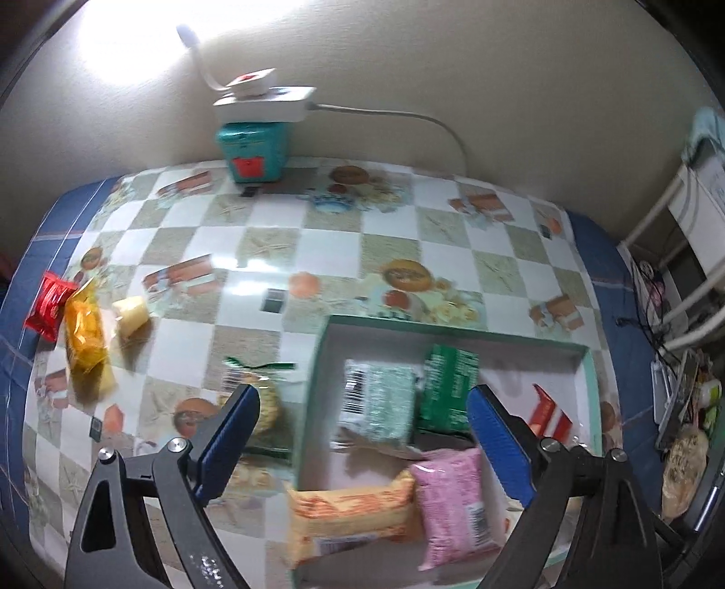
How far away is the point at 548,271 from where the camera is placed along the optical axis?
1.013 ft

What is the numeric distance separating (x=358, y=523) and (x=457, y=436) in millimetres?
102

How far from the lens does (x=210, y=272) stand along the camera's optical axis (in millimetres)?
255

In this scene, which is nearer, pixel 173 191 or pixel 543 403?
pixel 543 403

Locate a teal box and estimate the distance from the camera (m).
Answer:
(254, 152), 0.274 m

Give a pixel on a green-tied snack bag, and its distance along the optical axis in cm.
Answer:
(265,399), 19.0 cm

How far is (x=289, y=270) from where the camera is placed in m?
0.27

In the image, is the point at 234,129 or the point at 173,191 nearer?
the point at 234,129

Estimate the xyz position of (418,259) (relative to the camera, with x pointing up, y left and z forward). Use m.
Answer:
(0.055, -0.060, 0.289)

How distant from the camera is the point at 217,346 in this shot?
0.22m

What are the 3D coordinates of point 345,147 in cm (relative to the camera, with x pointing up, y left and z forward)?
(23.2, 2.3, 34.6)

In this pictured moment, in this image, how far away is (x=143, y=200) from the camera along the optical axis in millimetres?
298

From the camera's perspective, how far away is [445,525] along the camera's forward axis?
0.460 feet

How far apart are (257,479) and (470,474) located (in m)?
0.16

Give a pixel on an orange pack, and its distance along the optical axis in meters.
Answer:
[354, 512], 0.135 meters

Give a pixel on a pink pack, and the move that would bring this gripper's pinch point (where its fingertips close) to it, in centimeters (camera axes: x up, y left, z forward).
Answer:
(453, 503), offset (-9.5, -6.3, 1.8)

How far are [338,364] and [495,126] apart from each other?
14.69 inches

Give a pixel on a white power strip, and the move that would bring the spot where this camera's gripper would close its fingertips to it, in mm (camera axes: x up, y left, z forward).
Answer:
[268,102], offset (259, 100, 94)

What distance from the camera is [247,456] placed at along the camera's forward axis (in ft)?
0.60

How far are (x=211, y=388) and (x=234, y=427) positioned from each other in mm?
148

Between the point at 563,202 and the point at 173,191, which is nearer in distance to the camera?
the point at 173,191

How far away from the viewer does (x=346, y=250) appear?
28.4cm
